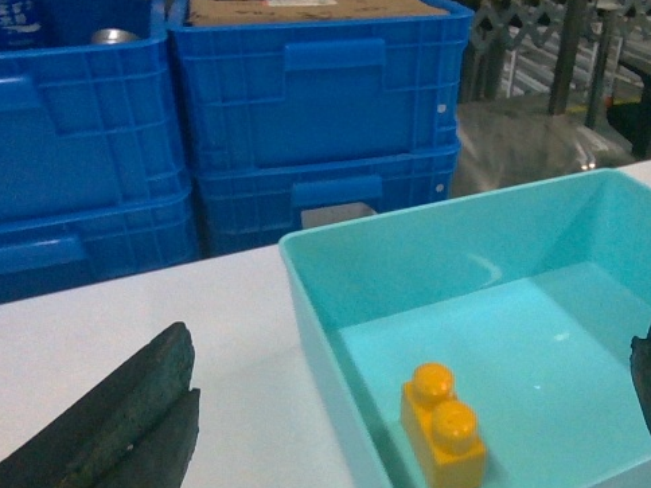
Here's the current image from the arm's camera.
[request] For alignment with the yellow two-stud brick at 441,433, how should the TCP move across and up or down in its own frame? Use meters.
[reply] 0.030 meters right, then 0.192 meters down
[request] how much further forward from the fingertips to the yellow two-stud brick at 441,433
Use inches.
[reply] 4.7 inches
